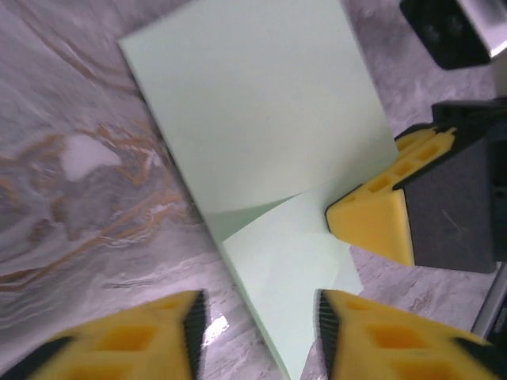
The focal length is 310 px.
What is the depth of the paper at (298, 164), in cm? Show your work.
Physical size ~ 9.8 cm
Opposite edges: (201, 211), (386, 122)
Apparent size = sqrt((386 - 201)**2 + (211 - 122)**2) = 205 px
Distance = focal length * physical size / apparent size = 310 * 9.8 / 205 = 14.8 cm
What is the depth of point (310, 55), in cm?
13.8
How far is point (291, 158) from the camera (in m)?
0.146
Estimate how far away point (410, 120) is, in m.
0.291
